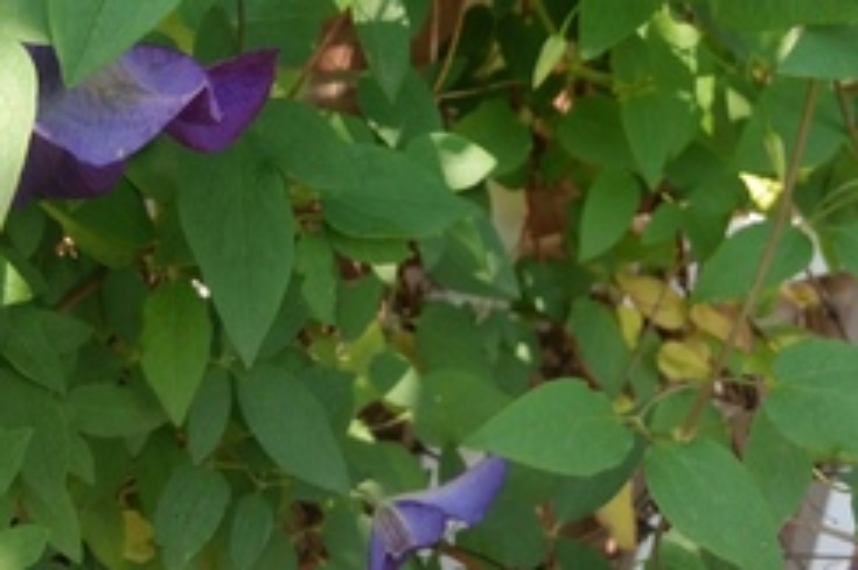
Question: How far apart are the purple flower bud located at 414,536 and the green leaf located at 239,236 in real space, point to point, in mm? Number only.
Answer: 115

